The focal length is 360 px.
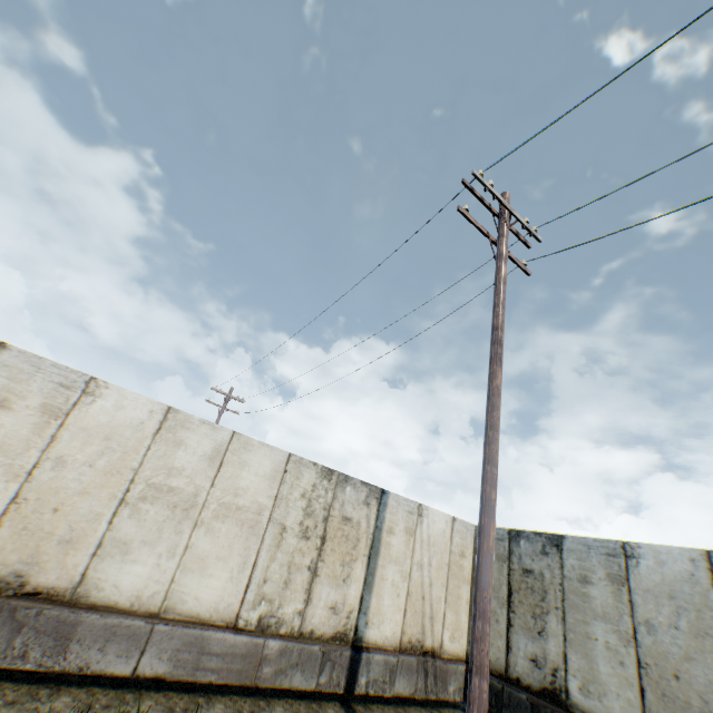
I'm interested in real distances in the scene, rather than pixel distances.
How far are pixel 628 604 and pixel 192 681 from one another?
7664mm

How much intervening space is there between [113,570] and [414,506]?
6092 millimetres

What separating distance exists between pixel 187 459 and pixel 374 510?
4.16 m

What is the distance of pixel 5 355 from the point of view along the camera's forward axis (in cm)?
520

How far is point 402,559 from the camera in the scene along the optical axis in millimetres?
8070

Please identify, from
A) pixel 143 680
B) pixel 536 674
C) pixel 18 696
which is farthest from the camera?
pixel 536 674

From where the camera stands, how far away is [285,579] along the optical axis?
21.4 ft

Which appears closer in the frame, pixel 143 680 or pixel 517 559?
pixel 143 680

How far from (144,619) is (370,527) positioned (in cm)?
429

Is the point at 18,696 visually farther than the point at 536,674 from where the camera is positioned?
No

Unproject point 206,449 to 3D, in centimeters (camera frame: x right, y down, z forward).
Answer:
(-268, 167, 639)

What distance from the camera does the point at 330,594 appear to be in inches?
273

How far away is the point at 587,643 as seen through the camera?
6.68 m

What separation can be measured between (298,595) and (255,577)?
3.03ft

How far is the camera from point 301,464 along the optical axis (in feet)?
24.0

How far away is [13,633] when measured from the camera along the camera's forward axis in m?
4.50

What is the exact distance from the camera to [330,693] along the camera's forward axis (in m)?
6.77

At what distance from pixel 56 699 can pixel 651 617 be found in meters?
8.95

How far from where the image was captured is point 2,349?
521cm

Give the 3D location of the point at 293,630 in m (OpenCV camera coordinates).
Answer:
(-1.13, 4.89, 6.38)

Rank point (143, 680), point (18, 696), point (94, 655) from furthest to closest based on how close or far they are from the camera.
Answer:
point (143, 680) → point (94, 655) → point (18, 696)

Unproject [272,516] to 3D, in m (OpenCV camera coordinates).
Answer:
(-1.58, 3.01, 6.71)
